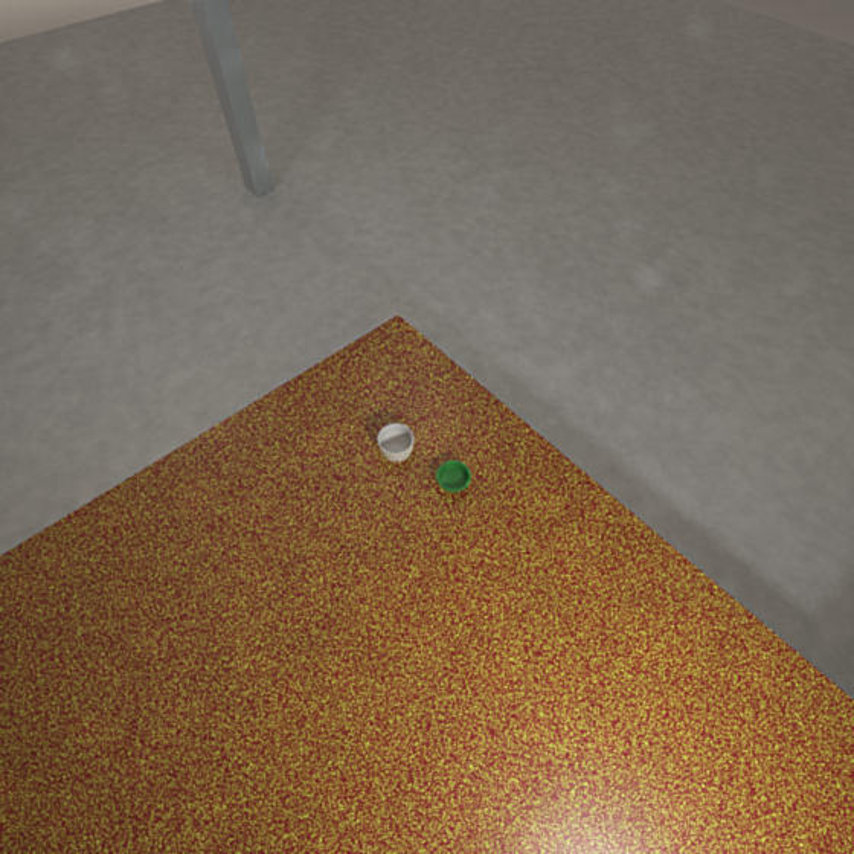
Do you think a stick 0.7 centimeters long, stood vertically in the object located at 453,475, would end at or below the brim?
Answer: yep
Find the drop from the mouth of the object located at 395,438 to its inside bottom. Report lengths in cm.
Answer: 2.9 centimeters
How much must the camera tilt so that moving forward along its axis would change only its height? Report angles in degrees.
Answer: 34°
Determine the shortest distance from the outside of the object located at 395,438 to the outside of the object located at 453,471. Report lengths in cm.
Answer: 5.4 centimeters
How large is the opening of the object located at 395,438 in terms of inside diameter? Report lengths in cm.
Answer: 5.5 centimeters
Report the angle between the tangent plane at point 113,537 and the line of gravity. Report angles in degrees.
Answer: 90°
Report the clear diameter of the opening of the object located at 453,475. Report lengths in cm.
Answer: 4.7 centimeters
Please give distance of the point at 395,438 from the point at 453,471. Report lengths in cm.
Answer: 11.5 centimeters
